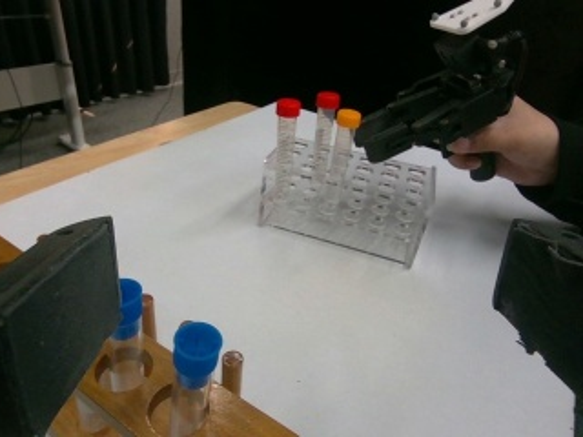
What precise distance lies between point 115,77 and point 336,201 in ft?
7.80

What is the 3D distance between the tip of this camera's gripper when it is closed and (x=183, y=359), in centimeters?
5.6

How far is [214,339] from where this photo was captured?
0.437ft

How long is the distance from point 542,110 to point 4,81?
1853 millimetres

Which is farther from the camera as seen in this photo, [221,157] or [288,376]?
[221,157]

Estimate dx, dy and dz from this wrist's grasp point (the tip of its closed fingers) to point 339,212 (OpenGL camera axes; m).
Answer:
(0.041, 0.013, -0.261)

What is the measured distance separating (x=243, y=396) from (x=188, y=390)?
0.12 meters

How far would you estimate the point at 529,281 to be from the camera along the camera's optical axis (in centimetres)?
8.0

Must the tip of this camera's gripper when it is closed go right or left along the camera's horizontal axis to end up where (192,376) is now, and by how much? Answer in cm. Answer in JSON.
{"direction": "left", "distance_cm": 3.6}

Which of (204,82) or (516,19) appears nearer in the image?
(516,19)

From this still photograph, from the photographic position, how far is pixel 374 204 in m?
0.36

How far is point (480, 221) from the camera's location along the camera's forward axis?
468 millimetres

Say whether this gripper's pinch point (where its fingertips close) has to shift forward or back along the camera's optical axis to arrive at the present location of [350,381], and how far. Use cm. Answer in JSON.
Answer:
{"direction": "forward", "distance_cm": 15.4}

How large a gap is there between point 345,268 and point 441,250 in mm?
113

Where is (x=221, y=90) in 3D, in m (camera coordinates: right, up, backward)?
(-0.291, 0.532, -1.617)

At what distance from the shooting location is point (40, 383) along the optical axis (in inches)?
2.34

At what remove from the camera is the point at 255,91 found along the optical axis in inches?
60.91

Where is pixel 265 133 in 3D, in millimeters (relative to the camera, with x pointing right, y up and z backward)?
(-42, 132, -614)

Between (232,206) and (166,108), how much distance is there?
86.04 inches

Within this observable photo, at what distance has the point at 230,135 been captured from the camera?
0.59 metres

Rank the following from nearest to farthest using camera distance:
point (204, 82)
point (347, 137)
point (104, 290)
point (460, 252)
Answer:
point (104, 290)
point (347, 137)
point (460, 252)
point (204, 82)

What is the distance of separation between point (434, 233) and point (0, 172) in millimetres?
1784

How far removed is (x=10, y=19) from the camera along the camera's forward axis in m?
1.73

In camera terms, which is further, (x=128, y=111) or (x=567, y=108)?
(x=128, y=111)

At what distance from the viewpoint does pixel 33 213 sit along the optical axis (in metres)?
0.37

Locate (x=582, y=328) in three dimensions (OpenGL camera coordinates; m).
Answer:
(0.049, -0.019, -0.070)

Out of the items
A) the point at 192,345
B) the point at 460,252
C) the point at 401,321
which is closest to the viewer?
the point at 192,345
